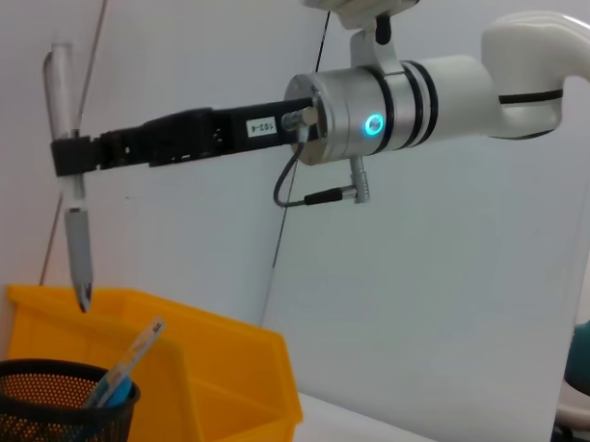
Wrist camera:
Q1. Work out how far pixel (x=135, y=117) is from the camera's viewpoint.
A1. 55.7 cm

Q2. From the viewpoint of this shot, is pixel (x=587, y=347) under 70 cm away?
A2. no

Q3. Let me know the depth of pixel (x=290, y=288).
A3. 83.9 cm

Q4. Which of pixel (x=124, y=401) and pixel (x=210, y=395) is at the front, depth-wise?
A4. pixel (x=124, y=401)

